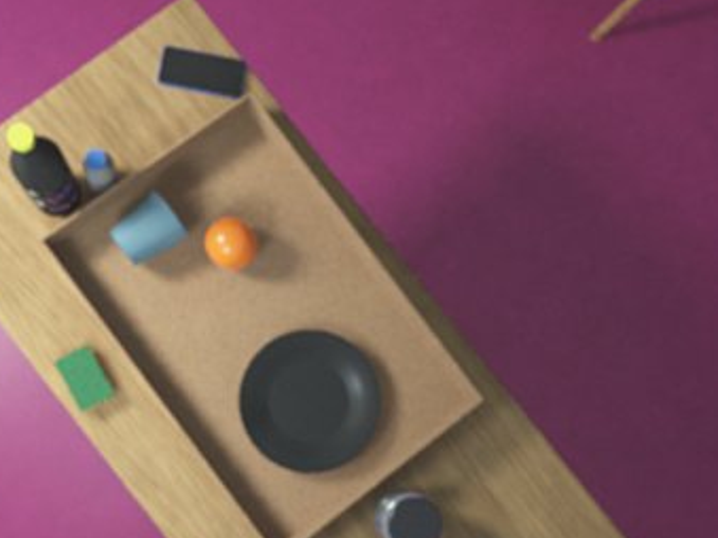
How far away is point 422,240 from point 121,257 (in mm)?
1199

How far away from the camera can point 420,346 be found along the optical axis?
1456mm

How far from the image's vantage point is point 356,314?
144.6 centimetres

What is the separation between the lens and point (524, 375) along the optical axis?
96.32 inches

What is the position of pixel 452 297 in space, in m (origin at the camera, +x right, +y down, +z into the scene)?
(0.251, 0.079, 2.447)

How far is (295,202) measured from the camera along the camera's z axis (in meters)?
1.459

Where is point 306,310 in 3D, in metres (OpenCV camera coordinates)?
(-0.085, 0.067, 1.433)

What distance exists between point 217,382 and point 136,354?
0.440 feet

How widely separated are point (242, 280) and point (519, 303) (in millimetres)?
1228

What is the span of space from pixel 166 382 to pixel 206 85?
1.602 ft

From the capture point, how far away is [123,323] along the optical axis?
4.520ft

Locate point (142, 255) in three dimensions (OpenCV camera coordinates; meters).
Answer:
(-0.329, -0.021, 1.337)

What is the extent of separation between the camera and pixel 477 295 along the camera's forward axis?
2460 mm

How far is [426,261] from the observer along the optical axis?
245.1 centimetres

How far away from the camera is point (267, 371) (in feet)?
4.581

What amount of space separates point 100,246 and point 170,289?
0.427ft

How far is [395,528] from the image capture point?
4.286ft
